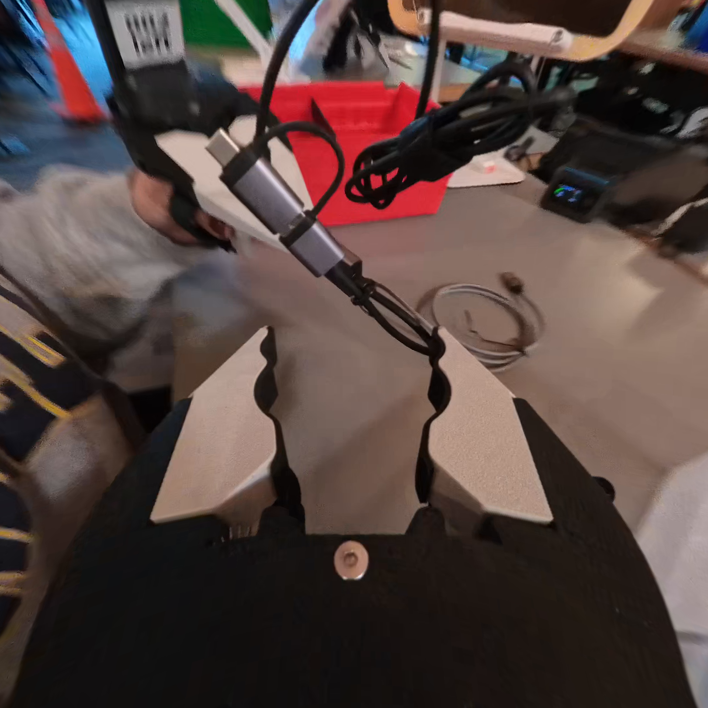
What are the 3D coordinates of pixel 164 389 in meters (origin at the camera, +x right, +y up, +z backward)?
(-0.261, -0.048, -0.409)

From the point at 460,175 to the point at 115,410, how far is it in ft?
1.925

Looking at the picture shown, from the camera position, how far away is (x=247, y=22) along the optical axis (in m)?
0.553

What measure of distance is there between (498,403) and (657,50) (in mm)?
2019

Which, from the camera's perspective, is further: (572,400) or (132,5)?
(572,400)

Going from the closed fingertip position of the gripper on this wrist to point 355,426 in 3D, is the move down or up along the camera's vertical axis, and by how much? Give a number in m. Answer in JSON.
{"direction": "down", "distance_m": 0.069}

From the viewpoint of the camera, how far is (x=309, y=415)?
0.760 ft

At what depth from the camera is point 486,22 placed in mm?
394

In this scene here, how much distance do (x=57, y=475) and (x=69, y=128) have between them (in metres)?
3.612

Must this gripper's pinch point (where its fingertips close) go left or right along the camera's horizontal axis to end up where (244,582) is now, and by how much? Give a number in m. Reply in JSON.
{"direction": "left", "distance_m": 0.017}

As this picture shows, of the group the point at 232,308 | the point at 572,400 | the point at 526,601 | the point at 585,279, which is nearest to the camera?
the point at 526,601

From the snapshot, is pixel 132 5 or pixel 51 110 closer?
pixel 132 5

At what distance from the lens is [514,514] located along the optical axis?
0.060m

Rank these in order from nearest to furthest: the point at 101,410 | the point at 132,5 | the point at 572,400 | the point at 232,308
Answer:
the point at 132,5 → the point at 101,410 → the point at 572,400 → the point at 232,308

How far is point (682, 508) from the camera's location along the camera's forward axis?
0.190 m

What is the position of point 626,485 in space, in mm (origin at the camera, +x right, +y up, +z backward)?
(190, -92, -207)

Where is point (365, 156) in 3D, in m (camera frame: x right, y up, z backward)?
(0.007, 0.116, -0.174)

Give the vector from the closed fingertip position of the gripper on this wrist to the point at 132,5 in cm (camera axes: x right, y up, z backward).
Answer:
(-11.8, 17.2, -0.5)

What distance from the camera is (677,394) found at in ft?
0.837

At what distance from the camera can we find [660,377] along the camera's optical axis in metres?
0.265

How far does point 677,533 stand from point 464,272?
0.272 metres

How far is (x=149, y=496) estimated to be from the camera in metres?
0.064

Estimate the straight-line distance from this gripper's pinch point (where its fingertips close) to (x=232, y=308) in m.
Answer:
0.190

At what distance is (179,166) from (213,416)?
0.152 meters

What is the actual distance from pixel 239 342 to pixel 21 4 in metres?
5.243

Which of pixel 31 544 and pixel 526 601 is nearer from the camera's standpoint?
pixel 526 601

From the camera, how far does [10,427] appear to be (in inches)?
6.71
